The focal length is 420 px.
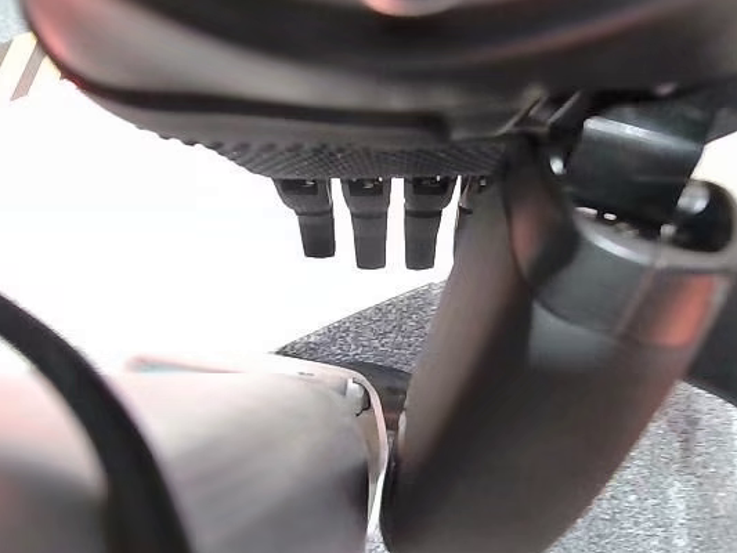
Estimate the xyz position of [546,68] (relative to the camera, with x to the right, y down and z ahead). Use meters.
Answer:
(0.022, -0.026, 0.052)

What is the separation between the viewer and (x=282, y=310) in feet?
1.677

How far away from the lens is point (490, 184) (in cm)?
7.3

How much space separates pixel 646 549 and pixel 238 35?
2.119ft

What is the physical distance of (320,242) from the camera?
177 mm

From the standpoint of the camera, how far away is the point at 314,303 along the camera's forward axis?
0.516m

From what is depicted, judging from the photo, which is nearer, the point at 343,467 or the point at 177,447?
the point at 177,447

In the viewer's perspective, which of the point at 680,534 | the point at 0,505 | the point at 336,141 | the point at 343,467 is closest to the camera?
the point at 0,505

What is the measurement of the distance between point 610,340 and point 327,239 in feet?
0.431

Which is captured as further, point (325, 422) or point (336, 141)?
point (325, 422)

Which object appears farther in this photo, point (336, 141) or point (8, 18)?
point (8, 18)

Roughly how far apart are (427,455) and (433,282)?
0.441m

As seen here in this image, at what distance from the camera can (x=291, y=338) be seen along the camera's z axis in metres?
0.504

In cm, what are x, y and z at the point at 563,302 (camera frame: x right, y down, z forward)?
(2.8, 0.4, 5.8)

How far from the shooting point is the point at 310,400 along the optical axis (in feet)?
0.346

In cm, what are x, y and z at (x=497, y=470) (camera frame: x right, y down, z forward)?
(2.5, 3.7, 7.8)

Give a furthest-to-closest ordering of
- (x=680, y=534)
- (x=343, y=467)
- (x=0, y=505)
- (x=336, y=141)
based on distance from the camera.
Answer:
(x=680, y=534) > (x=343, y=467) > (x=336, y=141) > (x=0, y=505)

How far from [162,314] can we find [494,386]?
508mm

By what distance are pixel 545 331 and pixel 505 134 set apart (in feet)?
0.100

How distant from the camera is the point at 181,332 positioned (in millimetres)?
503

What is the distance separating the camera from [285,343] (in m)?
0.502

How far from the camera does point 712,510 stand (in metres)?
0.487

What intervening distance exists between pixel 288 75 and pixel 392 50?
14 millimetres
